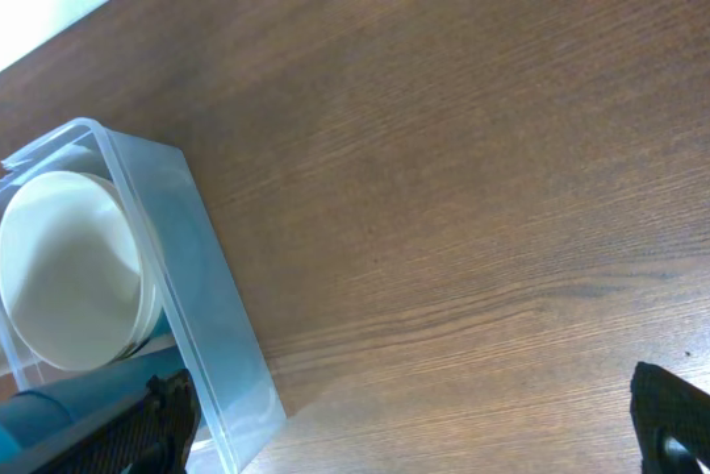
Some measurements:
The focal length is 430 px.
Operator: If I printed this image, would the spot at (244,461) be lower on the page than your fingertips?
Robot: yes
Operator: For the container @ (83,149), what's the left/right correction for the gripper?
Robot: left by 26.4 centimetres
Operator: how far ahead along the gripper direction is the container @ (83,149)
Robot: 27.2 centimetres
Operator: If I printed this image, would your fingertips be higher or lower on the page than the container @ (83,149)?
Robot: lower
